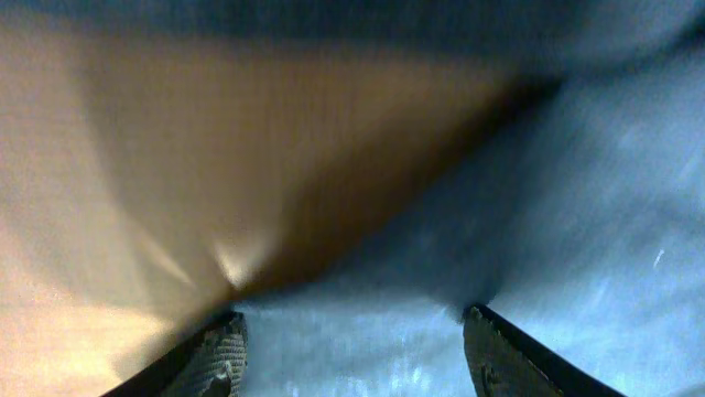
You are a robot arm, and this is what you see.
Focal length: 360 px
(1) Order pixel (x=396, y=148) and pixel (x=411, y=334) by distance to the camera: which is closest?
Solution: pixel (x=396, y=148)
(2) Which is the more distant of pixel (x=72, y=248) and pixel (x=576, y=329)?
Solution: pixel (x=576, y=329)
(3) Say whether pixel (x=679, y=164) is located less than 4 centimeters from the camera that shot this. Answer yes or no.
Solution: No.
